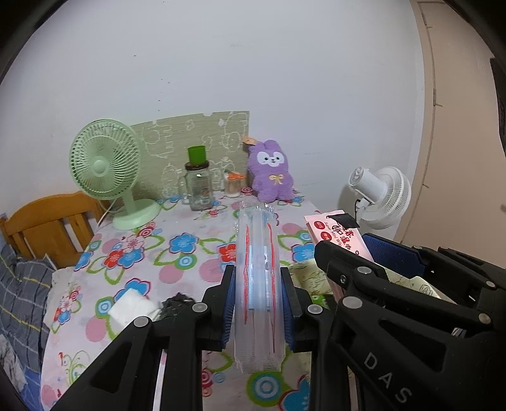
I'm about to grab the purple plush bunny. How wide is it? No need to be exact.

About 117 mm

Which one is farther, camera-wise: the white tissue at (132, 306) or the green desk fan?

The green desk fan

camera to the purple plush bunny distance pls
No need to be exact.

About 599 mm

